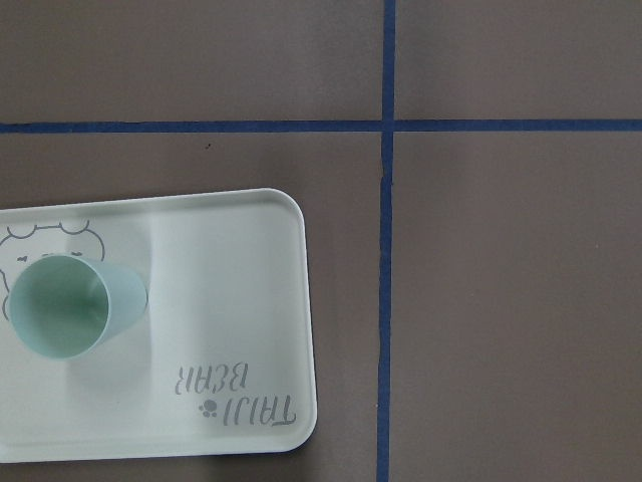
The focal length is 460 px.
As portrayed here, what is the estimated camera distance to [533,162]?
398 mm

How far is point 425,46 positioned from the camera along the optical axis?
0.41 meters

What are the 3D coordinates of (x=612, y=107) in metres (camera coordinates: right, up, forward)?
(0.249, 0.113, 0.396)

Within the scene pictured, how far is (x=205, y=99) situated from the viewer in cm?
41.8

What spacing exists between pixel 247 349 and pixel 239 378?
0.03 meters

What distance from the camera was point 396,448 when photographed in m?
0.39

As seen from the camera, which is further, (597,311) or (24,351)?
(24,351)

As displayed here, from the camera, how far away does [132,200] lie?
15.91 inches

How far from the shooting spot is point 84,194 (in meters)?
0.42

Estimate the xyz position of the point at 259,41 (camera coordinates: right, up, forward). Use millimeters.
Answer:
(-57, 178, 417)

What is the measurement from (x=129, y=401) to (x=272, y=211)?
0.21 m

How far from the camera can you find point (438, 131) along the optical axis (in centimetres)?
40.4

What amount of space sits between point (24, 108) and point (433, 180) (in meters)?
0.38

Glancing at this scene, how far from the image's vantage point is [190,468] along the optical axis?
1.322ft

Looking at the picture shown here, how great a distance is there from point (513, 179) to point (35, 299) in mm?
399

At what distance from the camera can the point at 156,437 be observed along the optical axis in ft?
1.33

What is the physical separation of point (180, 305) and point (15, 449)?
195 mm

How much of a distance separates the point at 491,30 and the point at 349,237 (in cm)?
21.9

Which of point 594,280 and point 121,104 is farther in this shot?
point 121,104

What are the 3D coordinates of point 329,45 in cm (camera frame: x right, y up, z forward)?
(0.6, 17.3, 41.3)
